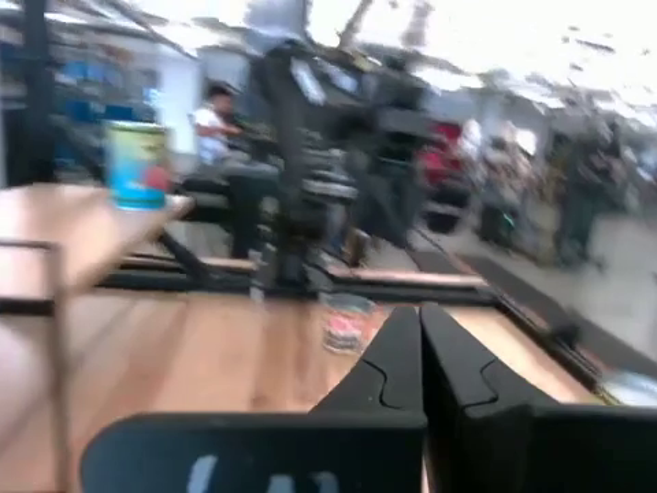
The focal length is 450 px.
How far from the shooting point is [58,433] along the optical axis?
385mm

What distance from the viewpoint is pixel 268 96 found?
72.3cm

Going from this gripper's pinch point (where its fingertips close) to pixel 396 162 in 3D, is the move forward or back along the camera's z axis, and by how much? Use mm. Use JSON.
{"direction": "forward", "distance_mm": 358}

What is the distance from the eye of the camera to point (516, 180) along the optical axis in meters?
4.53

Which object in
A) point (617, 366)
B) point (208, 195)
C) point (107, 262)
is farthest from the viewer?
point (617, 366)

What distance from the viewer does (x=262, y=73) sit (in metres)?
0.73

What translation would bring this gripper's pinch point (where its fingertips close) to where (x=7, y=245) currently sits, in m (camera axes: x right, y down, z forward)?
(-0.253, -0.020, 0.236)

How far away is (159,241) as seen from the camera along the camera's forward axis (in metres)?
0.68

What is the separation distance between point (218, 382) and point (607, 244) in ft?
15.55

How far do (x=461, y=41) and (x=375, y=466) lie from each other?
16.763 feet

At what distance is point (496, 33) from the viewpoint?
4375 mm

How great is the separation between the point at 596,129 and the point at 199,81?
3.82 m

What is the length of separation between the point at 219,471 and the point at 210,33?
4562mm

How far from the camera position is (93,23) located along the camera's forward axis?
397.4cm

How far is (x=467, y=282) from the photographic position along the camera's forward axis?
0.83m

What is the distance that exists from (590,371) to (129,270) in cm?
67.9

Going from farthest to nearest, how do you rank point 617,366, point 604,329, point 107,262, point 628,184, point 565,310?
point 628,184 > point 565,310 > point 604,329 > point 617,366 > point 107,262

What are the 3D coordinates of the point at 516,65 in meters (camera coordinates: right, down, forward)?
(1.921, -1.851, 4.356)

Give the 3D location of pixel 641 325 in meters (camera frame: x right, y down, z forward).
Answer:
(2.276, 0.573, 3.002)

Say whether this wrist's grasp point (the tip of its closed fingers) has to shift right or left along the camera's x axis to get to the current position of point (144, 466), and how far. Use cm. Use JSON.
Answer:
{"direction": "left", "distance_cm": 3.6}

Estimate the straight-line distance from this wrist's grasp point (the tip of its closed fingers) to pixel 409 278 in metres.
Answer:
0.74

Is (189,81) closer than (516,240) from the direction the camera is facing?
Yes

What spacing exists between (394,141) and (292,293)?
0.34 m

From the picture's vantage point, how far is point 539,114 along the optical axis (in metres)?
4.33

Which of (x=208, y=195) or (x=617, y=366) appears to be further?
(x=617, y=366)

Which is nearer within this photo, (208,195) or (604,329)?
(208,195)

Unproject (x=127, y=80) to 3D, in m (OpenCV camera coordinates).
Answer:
(-1.763, -1.473, 4.100)
